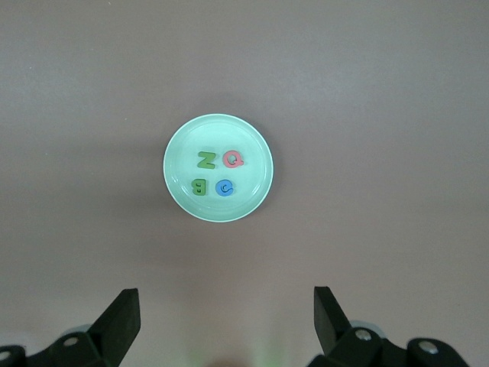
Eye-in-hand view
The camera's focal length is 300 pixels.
| the green plate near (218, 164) along-axis offset from the jaw tips | 397 mm. |
| lateral gap from the gripper to the green plate | 38 mm to the left. |
